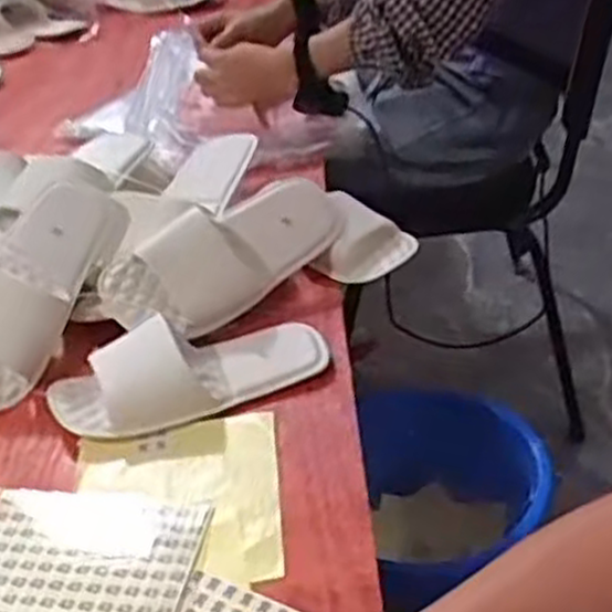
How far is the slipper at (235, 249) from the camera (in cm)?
83.9
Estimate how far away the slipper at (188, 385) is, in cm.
74.9
